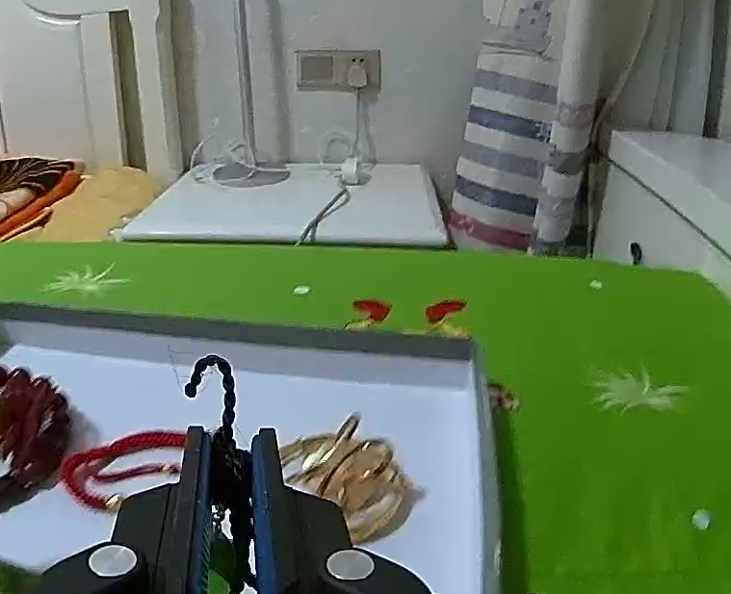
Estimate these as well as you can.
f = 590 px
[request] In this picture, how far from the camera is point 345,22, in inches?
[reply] 44.6 in
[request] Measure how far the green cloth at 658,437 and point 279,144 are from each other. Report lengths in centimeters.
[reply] 109.9 cm
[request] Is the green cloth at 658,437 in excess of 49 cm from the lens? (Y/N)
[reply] N
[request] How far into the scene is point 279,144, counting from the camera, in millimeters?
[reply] 1245 mm
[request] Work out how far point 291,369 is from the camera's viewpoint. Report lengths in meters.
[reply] 0.308 m
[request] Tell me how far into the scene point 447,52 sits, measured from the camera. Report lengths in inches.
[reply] 45.5 in
